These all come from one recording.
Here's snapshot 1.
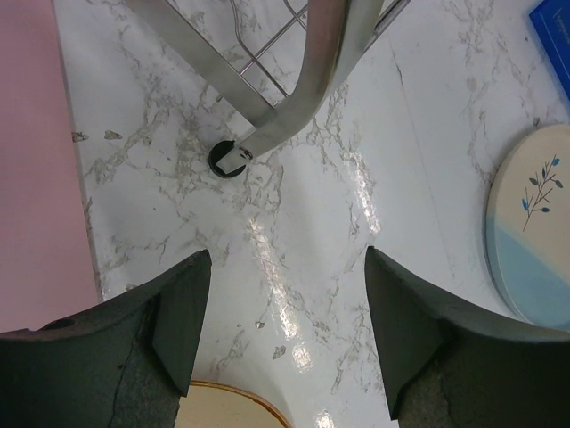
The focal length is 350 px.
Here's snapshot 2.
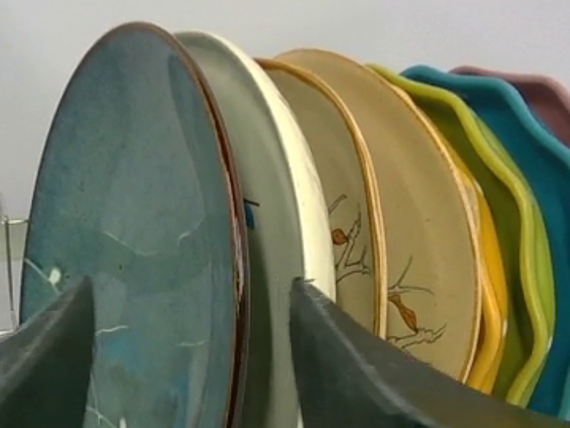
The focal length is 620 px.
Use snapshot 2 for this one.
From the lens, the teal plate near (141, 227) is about 23.5 cm away.
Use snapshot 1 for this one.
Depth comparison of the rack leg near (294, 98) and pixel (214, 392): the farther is pixel (214, 392).
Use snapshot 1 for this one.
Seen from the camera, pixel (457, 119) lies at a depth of 30.7 cm.
